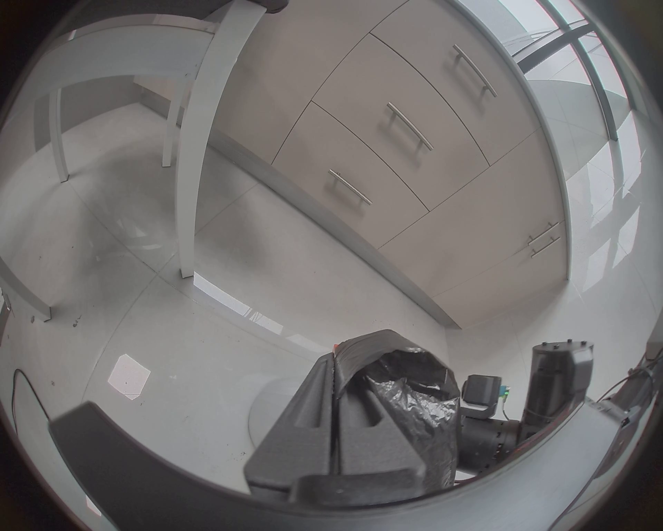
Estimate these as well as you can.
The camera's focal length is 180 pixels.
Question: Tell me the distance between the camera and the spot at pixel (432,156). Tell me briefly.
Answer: Roughly 15.0 inches from the viewpoint.

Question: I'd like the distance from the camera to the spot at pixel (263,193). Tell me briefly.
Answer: Approximately 22.7 inches.

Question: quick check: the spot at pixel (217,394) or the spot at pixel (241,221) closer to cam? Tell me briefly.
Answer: The spot at pixel (217,394) is the nearer one.

